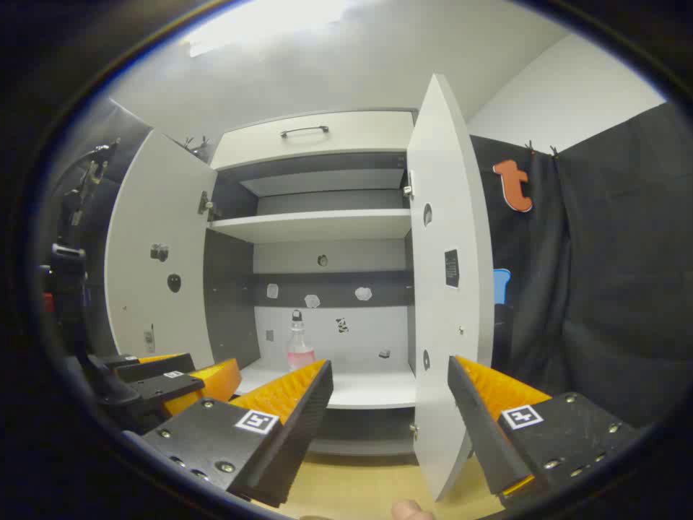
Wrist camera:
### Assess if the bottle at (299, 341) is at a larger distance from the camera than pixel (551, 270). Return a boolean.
false

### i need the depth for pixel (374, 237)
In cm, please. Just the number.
69.7

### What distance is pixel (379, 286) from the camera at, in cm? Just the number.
72.1

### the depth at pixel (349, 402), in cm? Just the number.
43.9

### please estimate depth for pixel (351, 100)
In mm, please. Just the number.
1341

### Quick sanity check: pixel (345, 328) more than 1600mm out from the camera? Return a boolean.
false

